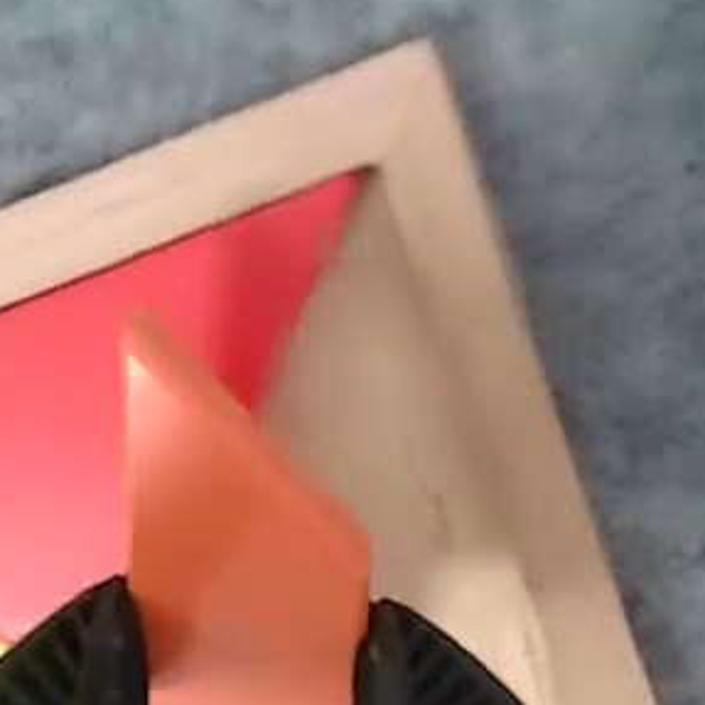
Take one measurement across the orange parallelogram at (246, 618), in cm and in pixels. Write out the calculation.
True size: about 2.6 cm
Edges: (144, 621), (368, 615)
Size in pixels = sqrt((368 - 144)^2 + (621 - 615)^2) = 224 px
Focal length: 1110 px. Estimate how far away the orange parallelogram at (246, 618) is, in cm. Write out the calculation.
Distance from the camera = focal length * true size / size in pixels = 1110 * 2.6 / 224 = 12.9 cm
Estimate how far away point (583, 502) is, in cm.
13.4
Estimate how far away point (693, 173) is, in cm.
12.9
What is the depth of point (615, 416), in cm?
13.6
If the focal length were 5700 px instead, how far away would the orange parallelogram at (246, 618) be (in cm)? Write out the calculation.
Distance from the camera = focal length * true size / size in pixels = 5700 * 2.6 / 224 = 66.2 cm
